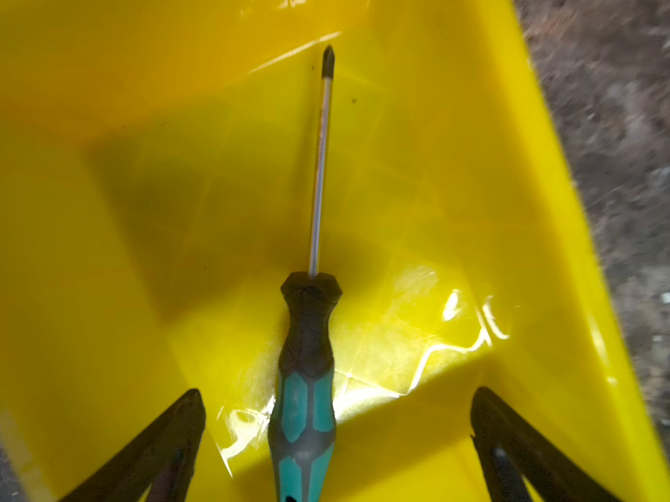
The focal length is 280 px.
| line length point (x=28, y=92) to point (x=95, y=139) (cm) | 3.1 |
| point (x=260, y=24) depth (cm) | 11.8 |
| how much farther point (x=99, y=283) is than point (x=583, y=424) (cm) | 2.6 |
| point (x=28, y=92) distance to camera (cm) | 10.0 |
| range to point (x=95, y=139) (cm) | 13.1 |
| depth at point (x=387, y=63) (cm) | 13.5 |
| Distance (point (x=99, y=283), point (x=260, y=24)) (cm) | 12.5 |
